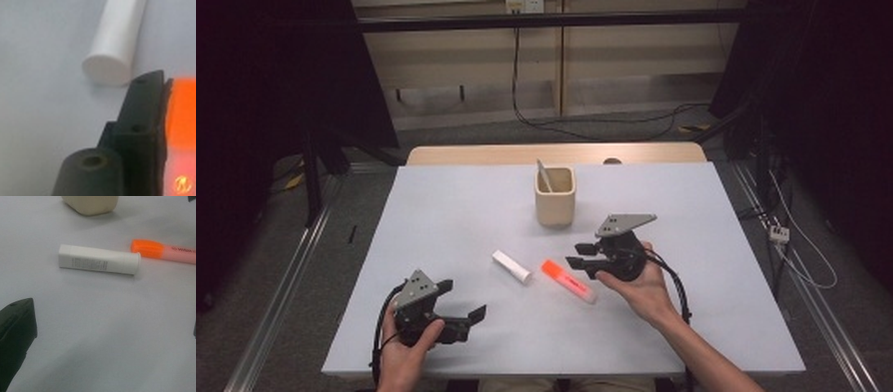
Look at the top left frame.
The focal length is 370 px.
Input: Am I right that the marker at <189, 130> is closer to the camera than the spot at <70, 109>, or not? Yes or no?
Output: Yes
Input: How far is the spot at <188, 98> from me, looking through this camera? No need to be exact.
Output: 18 centimeters
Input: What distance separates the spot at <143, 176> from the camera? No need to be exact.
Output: 8 centimeters
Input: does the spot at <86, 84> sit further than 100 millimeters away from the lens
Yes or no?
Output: Yes
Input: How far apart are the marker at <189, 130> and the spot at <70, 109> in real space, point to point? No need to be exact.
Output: 7 centimeters
